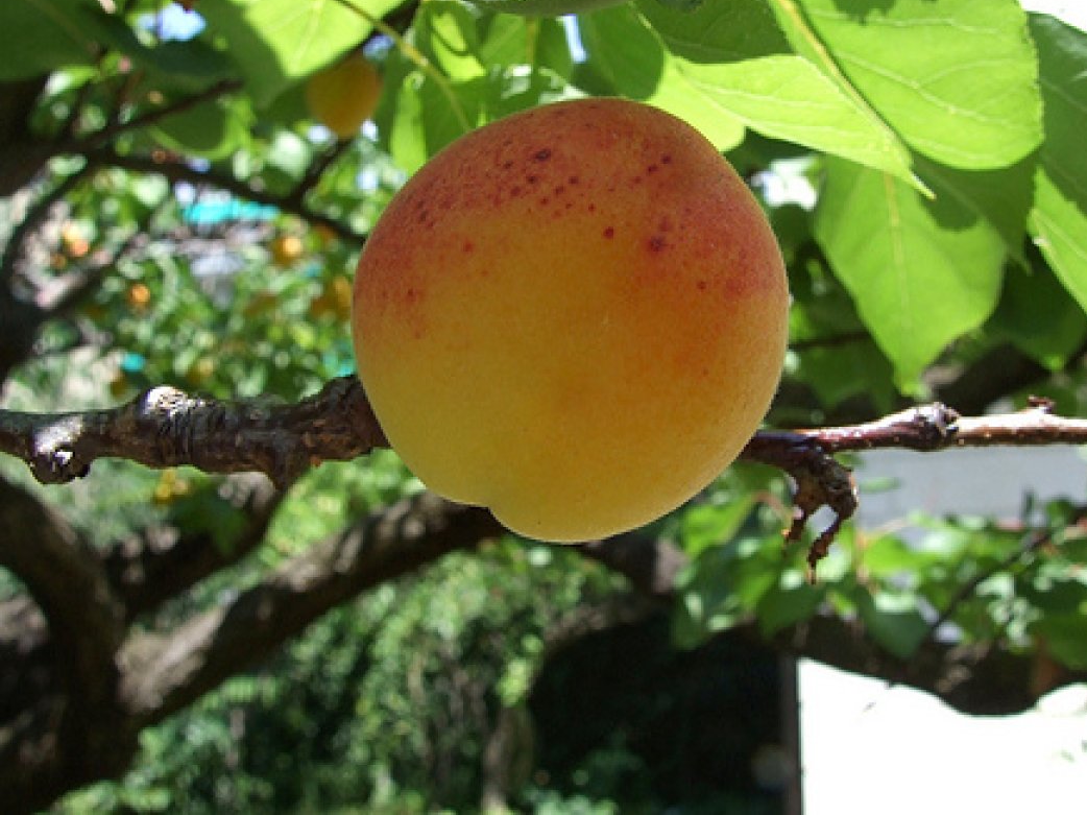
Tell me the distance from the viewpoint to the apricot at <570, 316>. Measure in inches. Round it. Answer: Maybe 8 inches.
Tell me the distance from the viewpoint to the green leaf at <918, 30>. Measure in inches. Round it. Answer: Maybe 10 inches.
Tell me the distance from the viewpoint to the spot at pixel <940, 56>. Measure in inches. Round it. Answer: Maybe 9 inches.
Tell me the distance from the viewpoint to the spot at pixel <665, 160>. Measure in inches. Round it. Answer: Maybe 8 inches.
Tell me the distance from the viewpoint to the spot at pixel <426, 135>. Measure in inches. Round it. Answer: Maybe 11 inches.
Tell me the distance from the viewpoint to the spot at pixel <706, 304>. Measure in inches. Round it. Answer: Maybe 8 inches.
